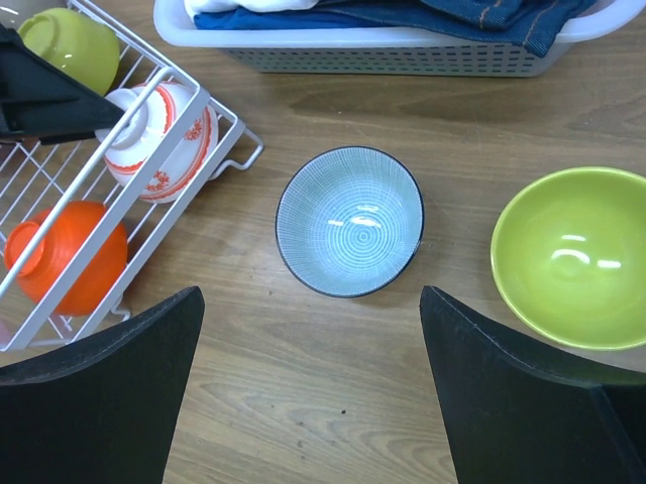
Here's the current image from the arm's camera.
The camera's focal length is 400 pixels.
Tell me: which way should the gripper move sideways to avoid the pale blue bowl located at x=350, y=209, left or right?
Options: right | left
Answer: left
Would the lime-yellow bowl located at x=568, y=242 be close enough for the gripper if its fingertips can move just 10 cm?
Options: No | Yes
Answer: No
